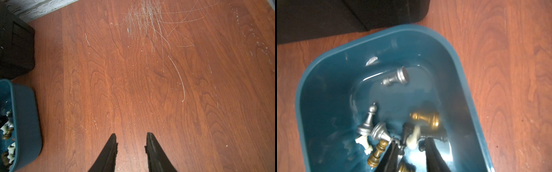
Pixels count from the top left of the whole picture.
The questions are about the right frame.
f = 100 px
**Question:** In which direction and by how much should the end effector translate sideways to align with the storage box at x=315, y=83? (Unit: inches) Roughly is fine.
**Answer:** left 4 inches

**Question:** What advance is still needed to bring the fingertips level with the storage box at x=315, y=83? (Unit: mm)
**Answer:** 35 millimetres

